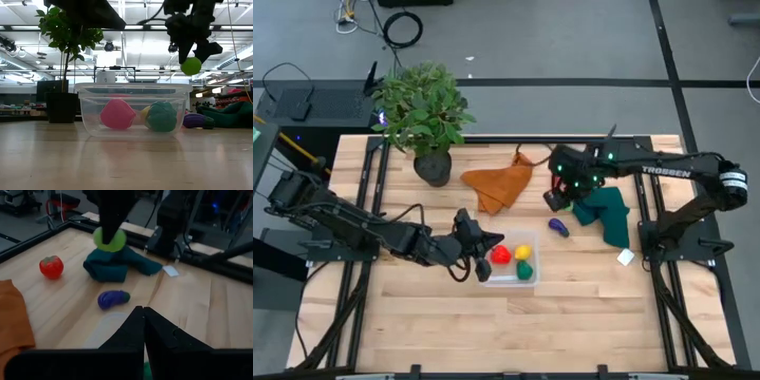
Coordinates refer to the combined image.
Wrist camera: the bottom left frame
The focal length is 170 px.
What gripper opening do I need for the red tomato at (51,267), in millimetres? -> I'd estimate 54 millimetres.
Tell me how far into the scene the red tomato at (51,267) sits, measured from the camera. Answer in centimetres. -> Depth: 39.6 centimetres.
